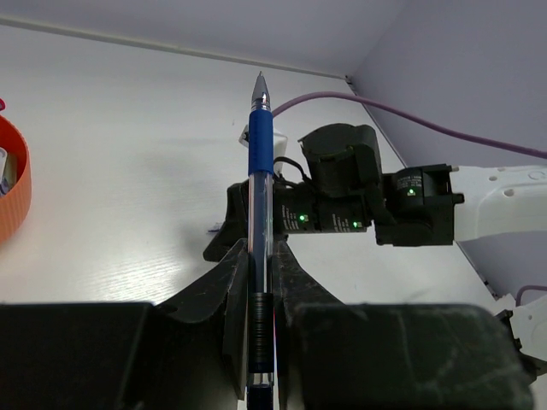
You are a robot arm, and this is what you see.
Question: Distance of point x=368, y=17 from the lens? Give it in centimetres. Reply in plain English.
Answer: From the lens, point x=368, y=17 is about 85.6 cm away.

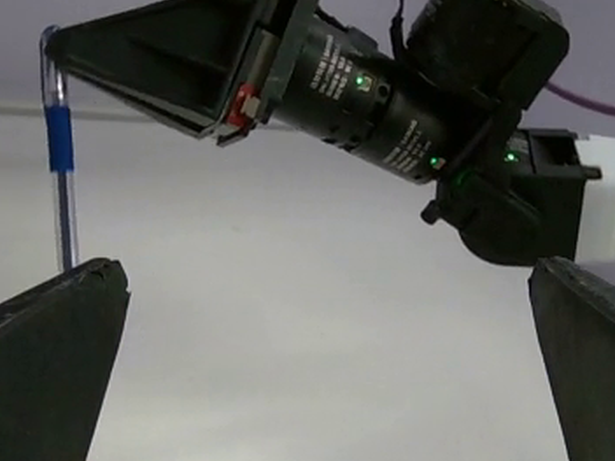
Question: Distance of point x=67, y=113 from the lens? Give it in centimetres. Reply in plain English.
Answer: From the lens, point x=67, y=113 is about 30.9 cm away.

